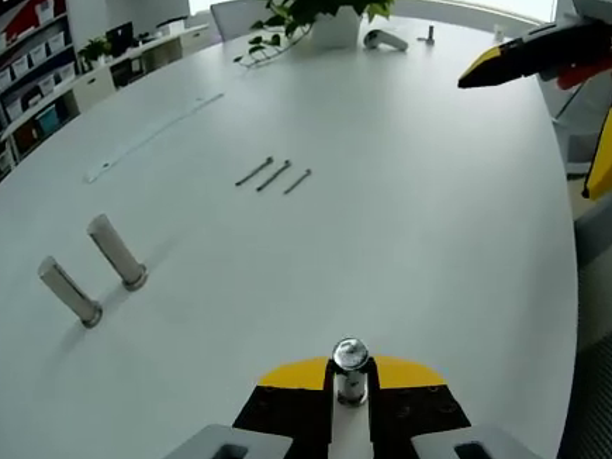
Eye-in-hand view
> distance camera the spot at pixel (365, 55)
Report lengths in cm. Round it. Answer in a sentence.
Its depth is about 64 centimetres.
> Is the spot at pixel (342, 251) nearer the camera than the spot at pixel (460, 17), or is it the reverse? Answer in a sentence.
The closer one is the spot at pixel (342, 251).
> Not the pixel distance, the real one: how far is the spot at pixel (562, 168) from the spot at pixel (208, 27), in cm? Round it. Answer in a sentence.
The distance is about 338 centimetres.
